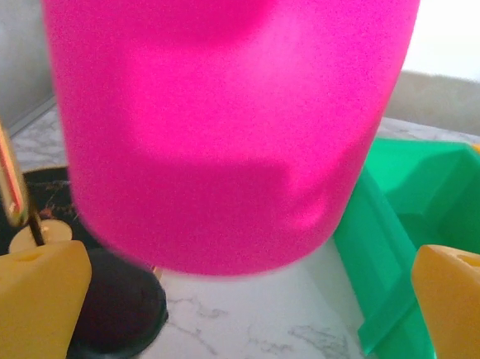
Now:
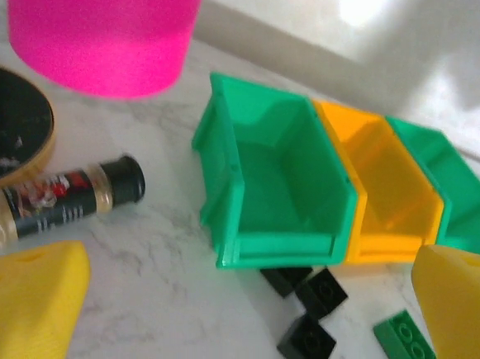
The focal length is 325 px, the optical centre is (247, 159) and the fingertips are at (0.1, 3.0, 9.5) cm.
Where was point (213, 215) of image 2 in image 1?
[384, 342]
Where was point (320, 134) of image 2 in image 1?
out of view
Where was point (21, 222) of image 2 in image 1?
out of view
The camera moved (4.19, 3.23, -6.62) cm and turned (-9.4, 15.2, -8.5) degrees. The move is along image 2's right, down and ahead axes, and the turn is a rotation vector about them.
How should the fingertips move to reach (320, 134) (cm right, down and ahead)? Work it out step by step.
Same point in image 1: out of view, so can't triangulate
Depth ~ 33.1 cm
Right of the camera = (x - centre x) * depth / focal length = (320 - 247) * 33.1 / 325 = 7.4 cm
Down from the camera = (y - centre y) * depth / focal length = (134 - 159) * 33.1 / 325 = -2.5 cm
Offset = (right, down, depth) - fingertips = (7.4, -2.5, 33.1) - (0.1, 3.0, 9.5) = (7.3, -5.5, 23.6) cm
Would closing now pinch that exact spot? no
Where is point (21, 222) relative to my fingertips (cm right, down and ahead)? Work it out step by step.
Same point in image 1: out of view, so can't triangulate
Depth ~ 20.1 cm
Right of the camera ~ -14.2 cm
Down from the camera ~ 4.0 cm
Offset = (right, down, depth) - fingertips = (-14.2, 4.0, 20.1) - (0.1, 3.0, 9.5) = (-14.3, 1.0, 10.6) cm
Would closing now pinch that exact spot? no
